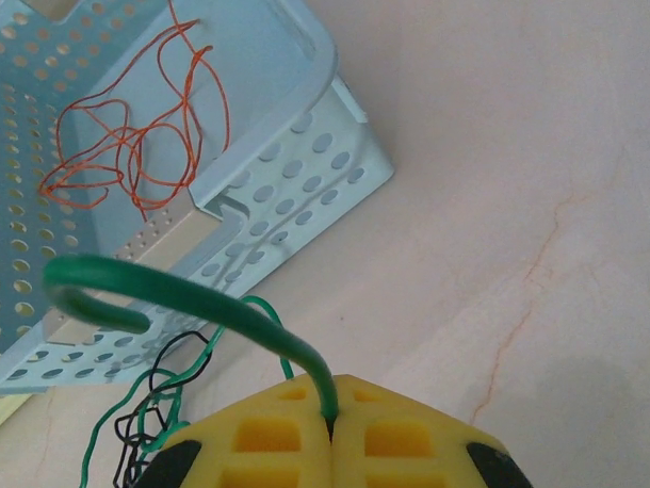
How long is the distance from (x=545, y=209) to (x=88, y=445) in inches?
10.50

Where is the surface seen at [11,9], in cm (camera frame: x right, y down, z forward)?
(-22.5, -16.9, 30.1)

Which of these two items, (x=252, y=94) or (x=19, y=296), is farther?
(x=252, y=94)

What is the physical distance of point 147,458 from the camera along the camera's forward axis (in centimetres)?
21.5

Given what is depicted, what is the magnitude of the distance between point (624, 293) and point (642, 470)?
54 mm

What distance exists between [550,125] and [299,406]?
0.153 meters

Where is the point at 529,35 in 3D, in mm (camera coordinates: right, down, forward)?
(90, -92, 183)

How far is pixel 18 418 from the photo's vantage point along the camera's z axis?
28.4 centimetres

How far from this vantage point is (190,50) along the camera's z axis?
30.6cm

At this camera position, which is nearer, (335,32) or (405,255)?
(405,255)

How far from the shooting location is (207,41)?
29.8 cm

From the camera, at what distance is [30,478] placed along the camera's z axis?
0.259m

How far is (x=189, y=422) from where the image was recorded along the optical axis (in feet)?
0.693

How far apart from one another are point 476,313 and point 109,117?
316 millimetres

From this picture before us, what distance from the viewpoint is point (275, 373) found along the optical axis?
0.195 meters

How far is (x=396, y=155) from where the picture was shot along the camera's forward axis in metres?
0.199

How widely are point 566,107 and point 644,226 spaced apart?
5.6 cm

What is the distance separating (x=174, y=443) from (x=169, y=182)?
23.3cm

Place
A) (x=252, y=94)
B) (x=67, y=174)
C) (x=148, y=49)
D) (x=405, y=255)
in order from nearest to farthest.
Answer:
(x=405, y=255) < (x=252, y=94) < (x=67, y=174) < (x=148, y=49)

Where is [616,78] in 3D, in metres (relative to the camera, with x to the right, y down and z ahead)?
(0.113, -0.064, 0.160)

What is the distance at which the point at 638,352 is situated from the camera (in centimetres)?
13.2

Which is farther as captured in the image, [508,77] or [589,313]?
[508,77]

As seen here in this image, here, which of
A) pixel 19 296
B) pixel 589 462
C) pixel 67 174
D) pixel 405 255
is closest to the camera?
pixel 589 462
